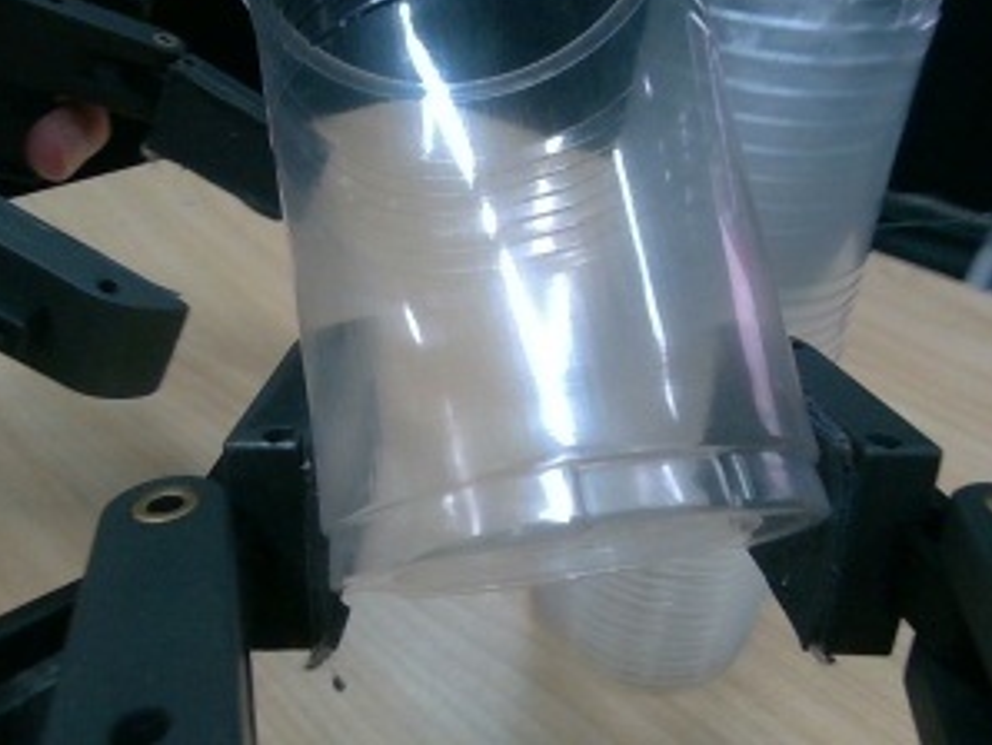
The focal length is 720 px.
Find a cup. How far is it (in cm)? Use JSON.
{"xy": [564, 430], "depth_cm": 6.5}
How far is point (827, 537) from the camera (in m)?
0.08
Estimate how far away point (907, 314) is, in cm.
38.6
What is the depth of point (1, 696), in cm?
6.3
